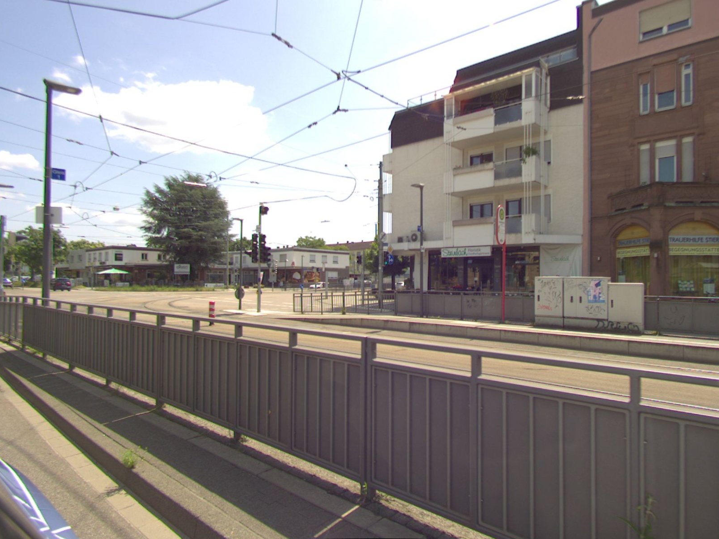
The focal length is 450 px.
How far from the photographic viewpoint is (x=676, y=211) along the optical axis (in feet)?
58.1

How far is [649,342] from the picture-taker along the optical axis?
364 inches

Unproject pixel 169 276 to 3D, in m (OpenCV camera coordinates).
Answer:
(-29.55, 1.06, 71.58)

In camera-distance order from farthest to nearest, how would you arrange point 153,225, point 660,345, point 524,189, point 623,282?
point 153,225, point 524,189, point 623,282, point 660,345

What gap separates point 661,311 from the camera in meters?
11.0

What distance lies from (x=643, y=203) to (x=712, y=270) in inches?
147

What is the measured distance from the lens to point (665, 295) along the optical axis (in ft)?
35.8

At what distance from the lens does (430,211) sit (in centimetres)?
2745

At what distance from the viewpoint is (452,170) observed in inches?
960

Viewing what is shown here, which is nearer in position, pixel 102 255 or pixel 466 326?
pixel 466 326

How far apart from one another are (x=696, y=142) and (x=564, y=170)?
17.9ft

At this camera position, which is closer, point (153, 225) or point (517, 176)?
point (517, 176)

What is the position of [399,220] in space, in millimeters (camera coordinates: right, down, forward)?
(2623, -3099, 29139)

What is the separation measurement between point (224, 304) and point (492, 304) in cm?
1158

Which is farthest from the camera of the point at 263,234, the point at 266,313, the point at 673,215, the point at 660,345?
the point at 263,234

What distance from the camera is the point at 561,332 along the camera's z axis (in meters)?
10.5

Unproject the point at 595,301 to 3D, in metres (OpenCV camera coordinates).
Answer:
(6.30, 0.82, 11.69)

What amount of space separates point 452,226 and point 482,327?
13.1m

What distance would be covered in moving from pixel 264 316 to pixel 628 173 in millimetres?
17300

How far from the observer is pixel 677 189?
697 inches

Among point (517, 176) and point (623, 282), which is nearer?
point (623, 282)

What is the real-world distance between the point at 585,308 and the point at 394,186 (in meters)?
19.0

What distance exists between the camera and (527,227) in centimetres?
2140
